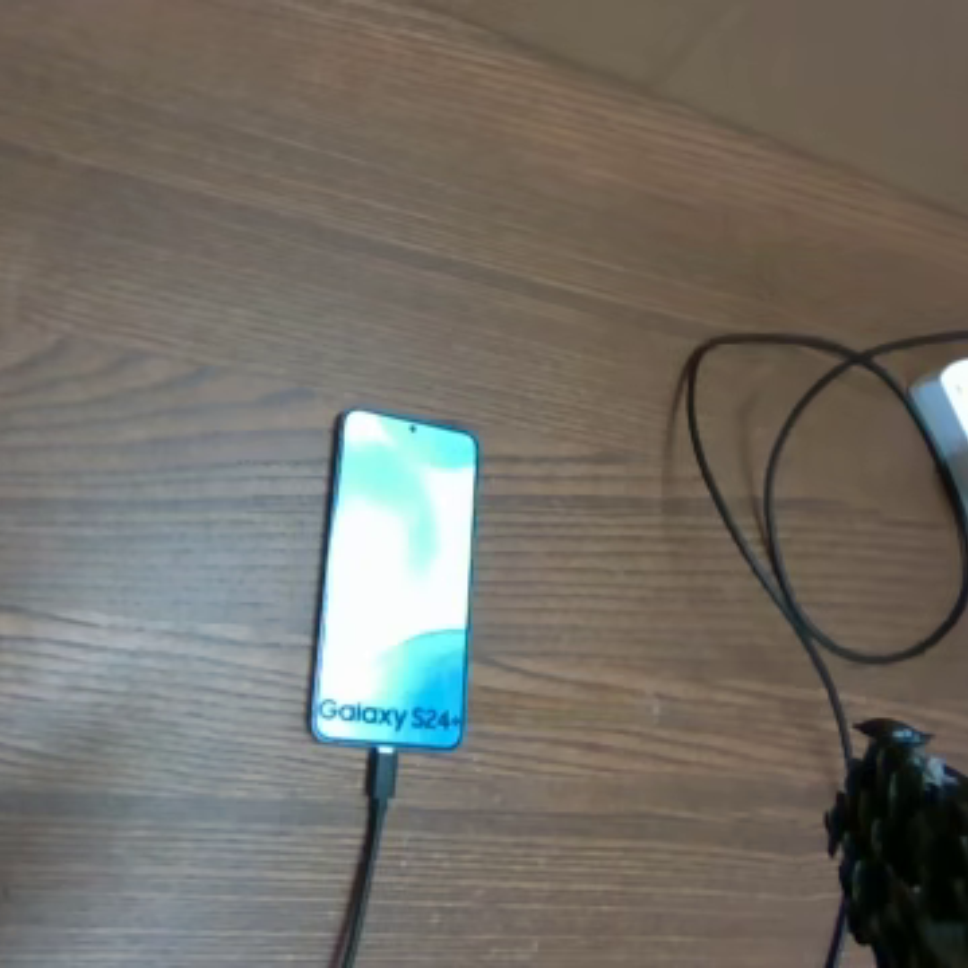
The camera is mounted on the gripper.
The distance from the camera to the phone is 422 mm.
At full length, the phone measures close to 155 mm.
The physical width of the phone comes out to 72 mm.
